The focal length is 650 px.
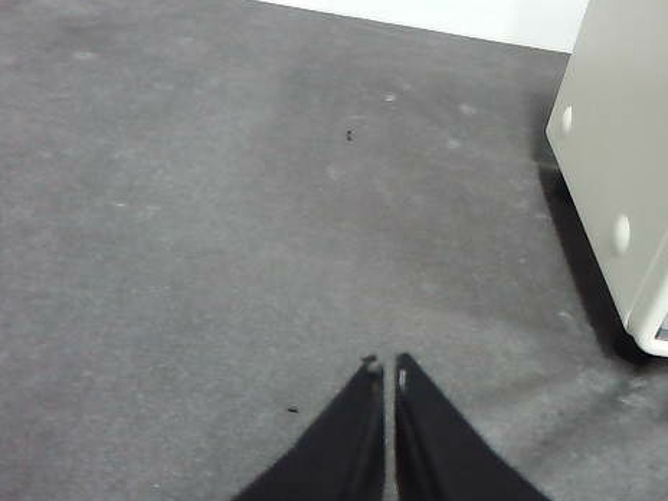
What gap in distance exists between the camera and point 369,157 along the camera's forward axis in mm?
435

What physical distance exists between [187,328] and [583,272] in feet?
0.693

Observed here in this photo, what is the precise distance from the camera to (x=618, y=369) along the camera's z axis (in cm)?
29.4

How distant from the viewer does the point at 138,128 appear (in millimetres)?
430

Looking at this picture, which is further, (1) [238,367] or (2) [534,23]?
(2) [534,23]

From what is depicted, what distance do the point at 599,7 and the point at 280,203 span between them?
212 mm

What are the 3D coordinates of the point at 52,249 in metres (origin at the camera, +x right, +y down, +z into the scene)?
(-0.132, -0.001, 0.324)

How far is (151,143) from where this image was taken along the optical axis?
0.416 metres

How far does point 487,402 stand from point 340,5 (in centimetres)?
51.6

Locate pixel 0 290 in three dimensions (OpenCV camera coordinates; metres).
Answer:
(-0.143, 0.017, 0.299)

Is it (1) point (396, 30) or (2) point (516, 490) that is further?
(1) point (396, 30)

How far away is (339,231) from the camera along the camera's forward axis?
1.187 feet

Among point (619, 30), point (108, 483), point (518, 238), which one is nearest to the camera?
point (108, 483)

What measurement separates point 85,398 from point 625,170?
0.247 meters

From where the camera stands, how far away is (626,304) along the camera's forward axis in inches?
10.85

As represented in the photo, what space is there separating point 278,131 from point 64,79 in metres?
0.158

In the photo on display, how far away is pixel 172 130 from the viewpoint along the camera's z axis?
433mm

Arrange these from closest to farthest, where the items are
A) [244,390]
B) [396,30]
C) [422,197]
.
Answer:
[244,390] < [422,197] < [396,30]

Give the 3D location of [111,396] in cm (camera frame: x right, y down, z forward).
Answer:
(-8.3, 5.5, 25.9)

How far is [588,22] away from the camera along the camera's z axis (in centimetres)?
36.7

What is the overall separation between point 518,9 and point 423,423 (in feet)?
2.132

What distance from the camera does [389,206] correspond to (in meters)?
0.387

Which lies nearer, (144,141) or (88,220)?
(88,220)
